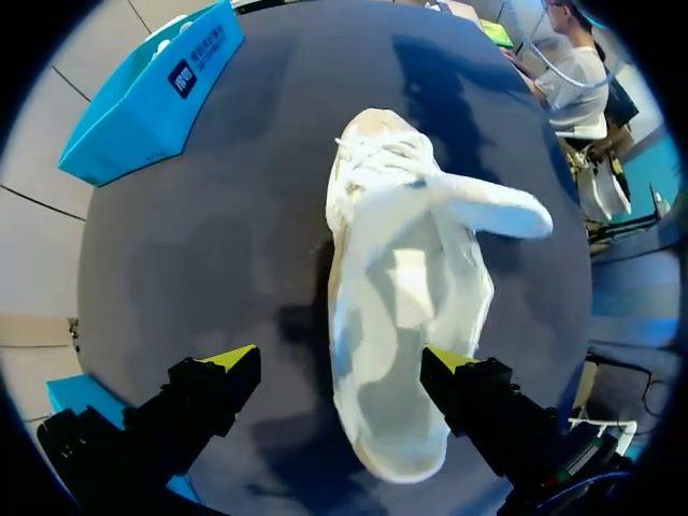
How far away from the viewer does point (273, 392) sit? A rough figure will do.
0.20 metres
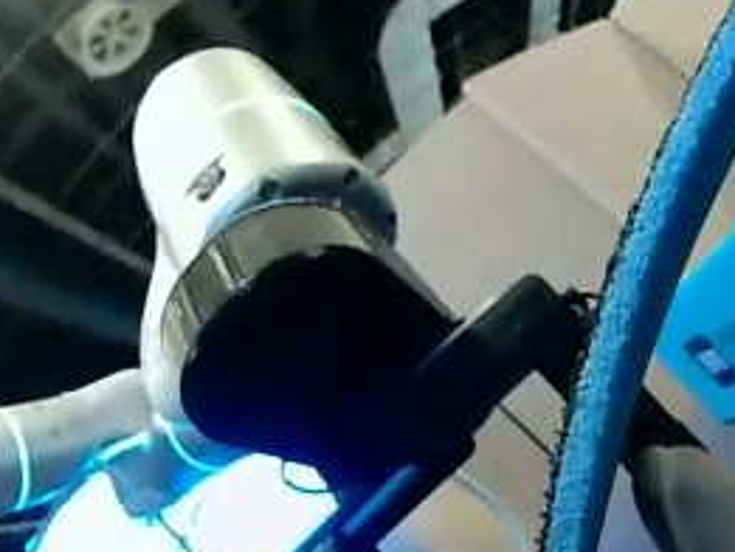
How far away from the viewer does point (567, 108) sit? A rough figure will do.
1.92 metres
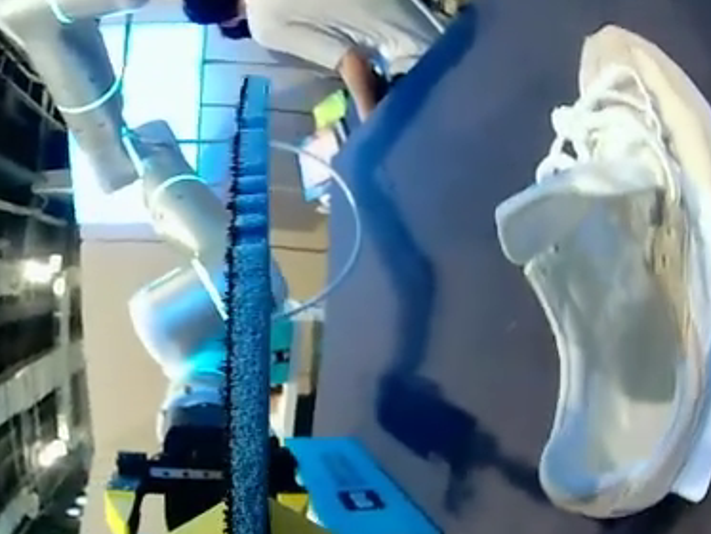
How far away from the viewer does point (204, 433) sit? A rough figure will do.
0.27 metres
